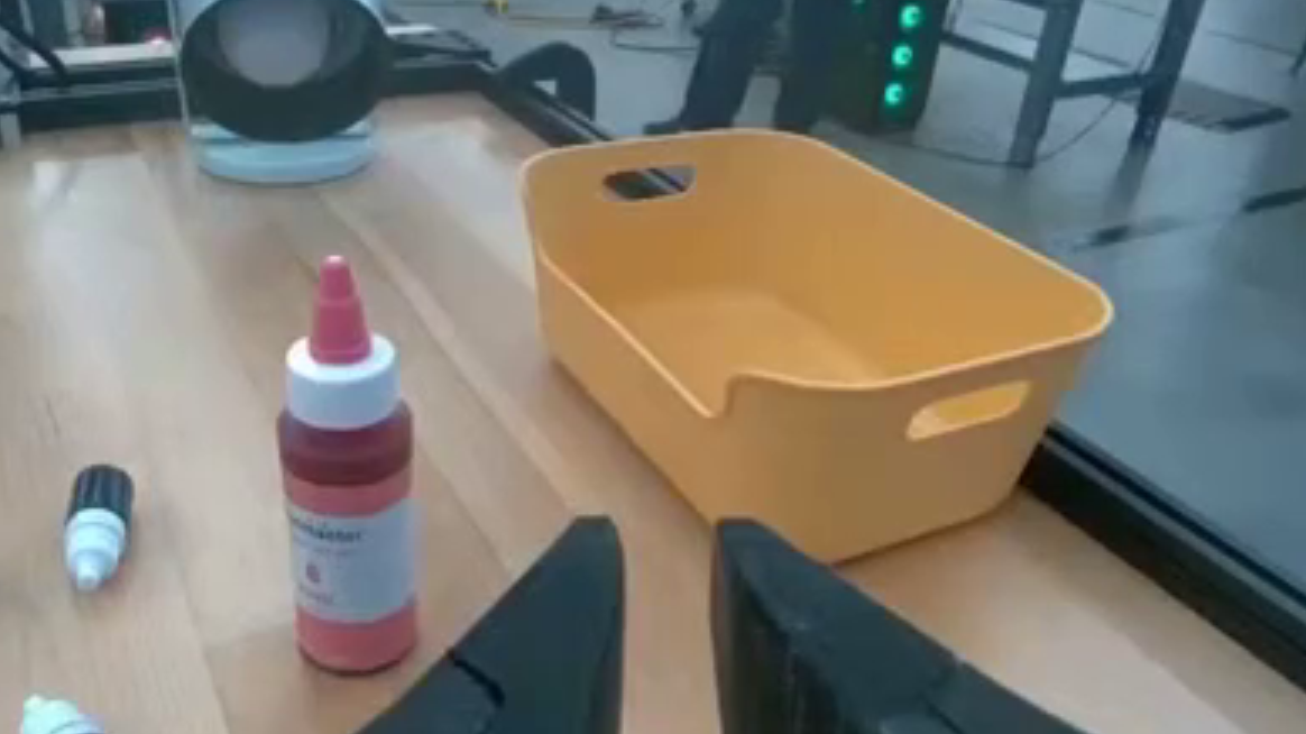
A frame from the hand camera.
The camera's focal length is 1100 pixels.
I need the width of the yellow plastic bin. Answer in centimeters. Number only.
Answer: 22.0
